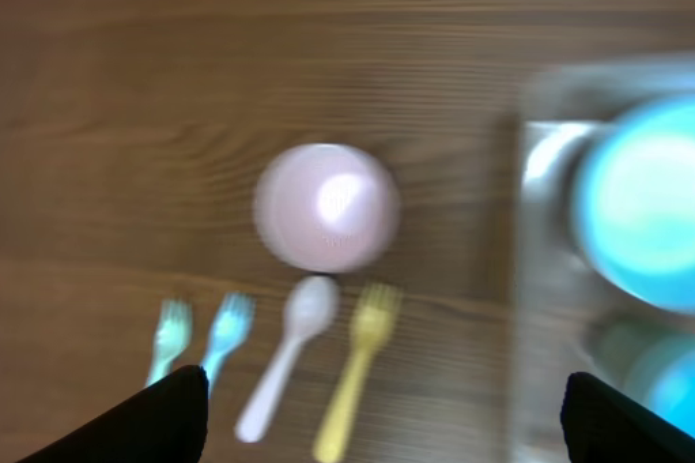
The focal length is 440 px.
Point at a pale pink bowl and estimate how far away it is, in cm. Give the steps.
Pixel: (325, 195)
Endpoints: (326, 145), (326, 271)
Size in pixels = 271 - 145 = 126 px
Real size ≈ 7.6 cm
Distance from the camera = focal length · real size / size in pixels = 440 · 7.6 / 126 = 26.5 cm
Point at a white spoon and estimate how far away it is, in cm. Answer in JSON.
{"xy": [313, 300], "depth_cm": 34.8}
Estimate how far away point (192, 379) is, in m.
0.088
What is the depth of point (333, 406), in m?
0.356
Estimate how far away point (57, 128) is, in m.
0.380
